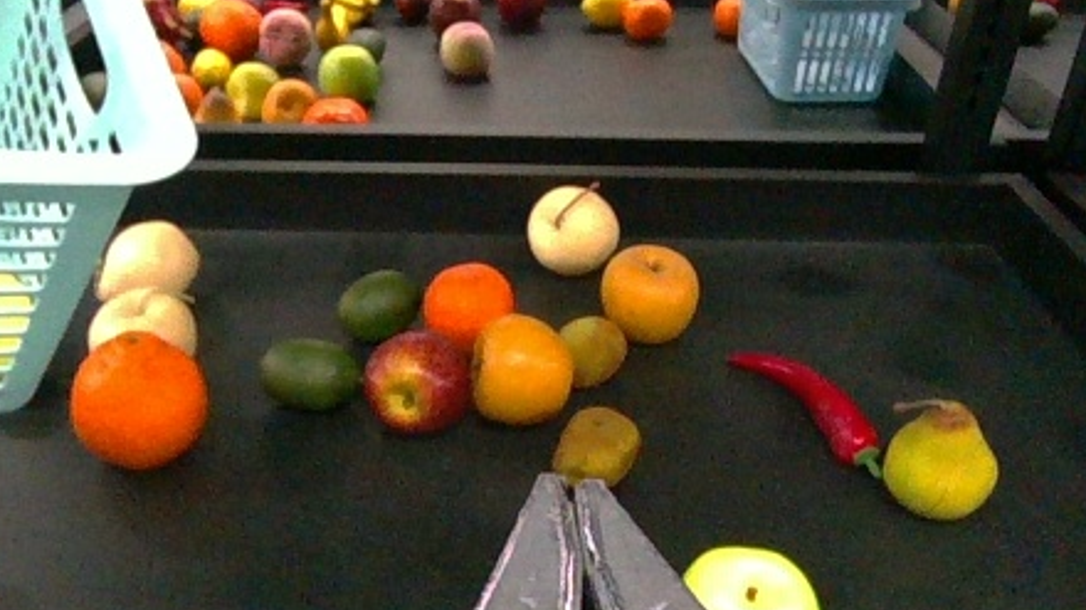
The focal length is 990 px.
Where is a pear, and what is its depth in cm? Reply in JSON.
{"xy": [941, 458], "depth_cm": 68.2}
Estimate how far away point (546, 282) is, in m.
0.995
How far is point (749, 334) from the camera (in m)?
0.909
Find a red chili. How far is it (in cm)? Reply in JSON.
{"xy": [840, 421], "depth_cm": 76.7}
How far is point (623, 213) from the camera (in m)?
1.076
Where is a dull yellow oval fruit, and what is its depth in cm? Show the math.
Location: (598, 443)
Edges: (564, 432), (633, 466)
Size in the image = √((633 − 564)² + (466 − 432)²) = 77 px
Physical size ≈ 5.5 cm
Distance = focal length × physical size ÷ size in the image = 990 × 5.5 ÷ 77 = 70.7 cm
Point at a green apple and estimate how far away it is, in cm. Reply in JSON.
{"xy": [756, 601], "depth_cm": 56.0}
